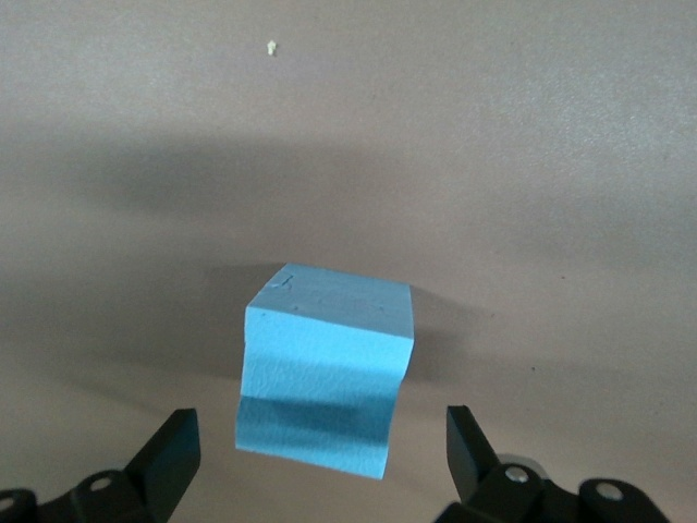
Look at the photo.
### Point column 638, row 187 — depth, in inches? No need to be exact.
7 in.

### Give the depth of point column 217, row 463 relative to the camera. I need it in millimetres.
236 mm.

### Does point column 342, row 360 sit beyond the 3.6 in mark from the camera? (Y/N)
Y.

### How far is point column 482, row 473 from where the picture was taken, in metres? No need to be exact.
0.11 m.

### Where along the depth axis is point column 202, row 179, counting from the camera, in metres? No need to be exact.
0.19 m.

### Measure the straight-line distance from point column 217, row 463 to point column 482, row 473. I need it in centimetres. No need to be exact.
18 cm.

